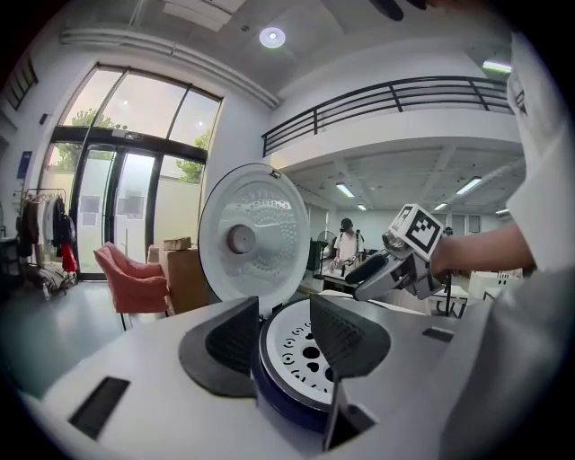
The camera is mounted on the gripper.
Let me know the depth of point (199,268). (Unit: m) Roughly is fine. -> 1.5 m
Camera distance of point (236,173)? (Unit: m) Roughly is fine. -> 0.2 m
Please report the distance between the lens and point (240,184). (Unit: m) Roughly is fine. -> 0.2 m
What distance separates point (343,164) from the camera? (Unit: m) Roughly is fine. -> 2.6 m
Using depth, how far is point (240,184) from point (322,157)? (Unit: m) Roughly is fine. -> 2.3 m
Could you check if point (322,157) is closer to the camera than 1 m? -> no
